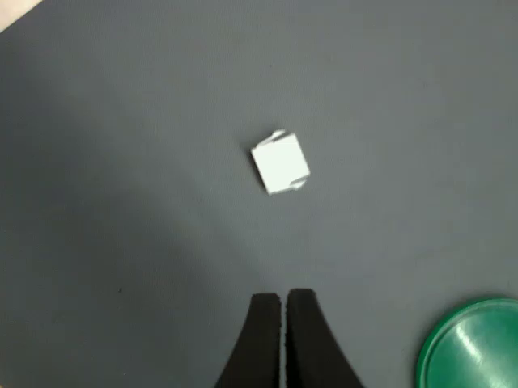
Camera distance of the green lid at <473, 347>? 27.7 centimetres from the camera.
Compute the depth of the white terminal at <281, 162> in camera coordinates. It's about 24.7 centimetres away.
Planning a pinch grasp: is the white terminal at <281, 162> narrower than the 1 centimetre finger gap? No
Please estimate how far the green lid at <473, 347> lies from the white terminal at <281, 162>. Close to 15.2 centimetres.
